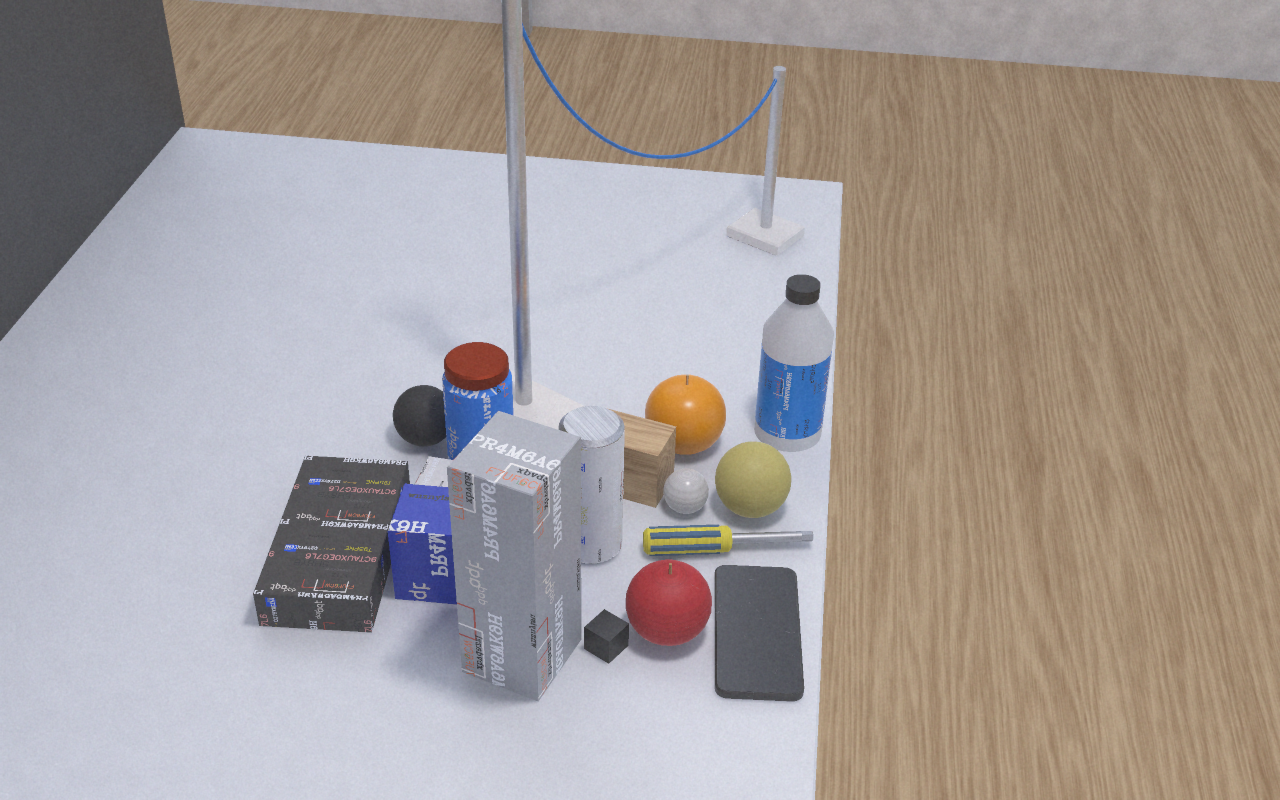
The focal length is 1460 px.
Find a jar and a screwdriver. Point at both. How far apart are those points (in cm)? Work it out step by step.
Jar: pixel (474, 391), depth ≈ 126.3 cm
Screwdriver: pixel (708, 539), depth ≈ 123.3 cm
Difference in the image plane ≈ 23.7 cm
Depth difference = 126.3 - 123.3 = 3.0 cm
Total distance = √(difference in the image plane² + depth difference²) = √(23.7² + 3.0²) = 23.9 cm
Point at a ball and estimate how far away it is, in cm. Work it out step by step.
Position in the image: (420, 415)
Edge pixels: (416, 386), (420, 445)
Span in the image = √((420 - 416)² + (445 - 386)²) = 59 px
Real span ≈ 5.3 cm
Depth = focal length · real span / span in the image = 1460 · 5.3 / 59 = 131.2 cm
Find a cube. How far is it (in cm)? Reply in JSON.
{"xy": [606, 636], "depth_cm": 113.4}
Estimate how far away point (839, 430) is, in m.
2.794
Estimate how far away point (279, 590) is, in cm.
114.8
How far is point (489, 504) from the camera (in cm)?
101.1
